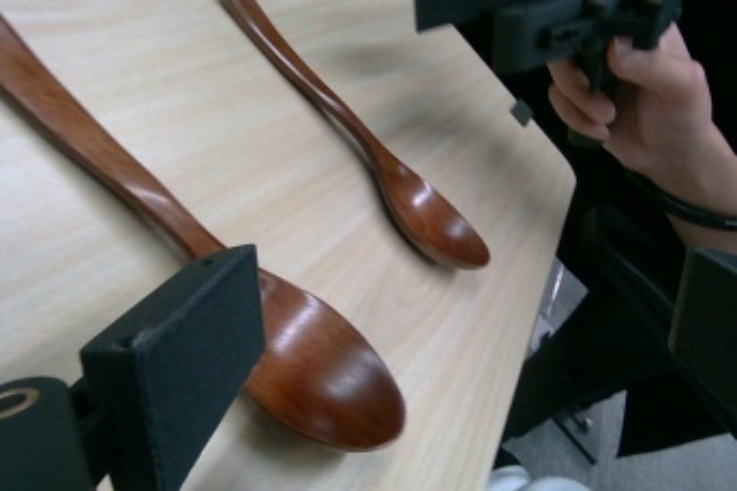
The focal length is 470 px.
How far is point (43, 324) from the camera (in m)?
0.11
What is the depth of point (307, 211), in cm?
18.8
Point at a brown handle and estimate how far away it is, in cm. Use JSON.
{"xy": [5, 56], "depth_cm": 13.2}
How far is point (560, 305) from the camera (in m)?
1.45
